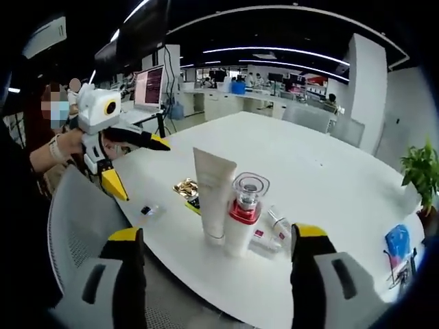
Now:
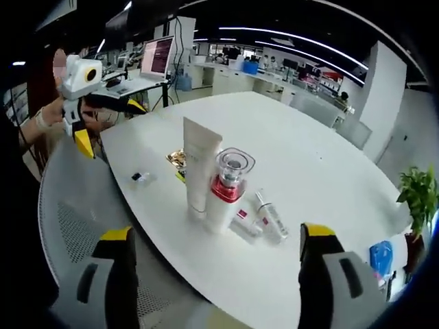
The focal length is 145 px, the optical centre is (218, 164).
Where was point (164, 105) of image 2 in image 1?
[162, 136]
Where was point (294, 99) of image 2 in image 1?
[286, 112]
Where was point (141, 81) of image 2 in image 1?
[136, 114]
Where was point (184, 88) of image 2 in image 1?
[177, 117]
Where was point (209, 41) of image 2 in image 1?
[195, 66]
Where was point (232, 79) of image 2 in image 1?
[222, 101]
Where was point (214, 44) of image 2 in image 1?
[200, 69]
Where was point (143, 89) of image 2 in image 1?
[139, 121]
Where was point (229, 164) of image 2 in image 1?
[245, 188]
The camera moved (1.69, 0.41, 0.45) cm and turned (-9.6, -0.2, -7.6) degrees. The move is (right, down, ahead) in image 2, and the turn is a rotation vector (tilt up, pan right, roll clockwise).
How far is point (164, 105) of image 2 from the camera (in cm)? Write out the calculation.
Match in image 1: (162, 136)
Lens distortion: too large to triangulate
Depth ≈ 81.4 cm
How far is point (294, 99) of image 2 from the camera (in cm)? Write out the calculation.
Match in image 1: (286, 112)
Lens distortion: too large to triangulate
Depth ≈ 107.6 cm
